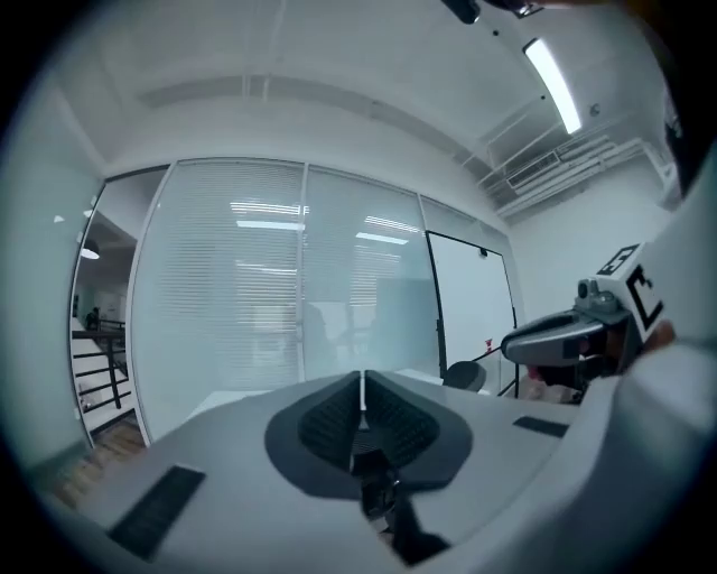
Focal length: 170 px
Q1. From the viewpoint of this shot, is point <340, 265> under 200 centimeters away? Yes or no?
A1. Yes

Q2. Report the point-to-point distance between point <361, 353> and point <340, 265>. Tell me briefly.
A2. Roughly 58.1 centimeters.

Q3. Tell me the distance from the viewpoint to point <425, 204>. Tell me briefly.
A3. About 153.8 centimeters from the camera.

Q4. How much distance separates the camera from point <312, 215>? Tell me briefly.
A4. 106.1 centimeters or so.

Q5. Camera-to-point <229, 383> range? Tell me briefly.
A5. Roughly 72.2 centimeters.

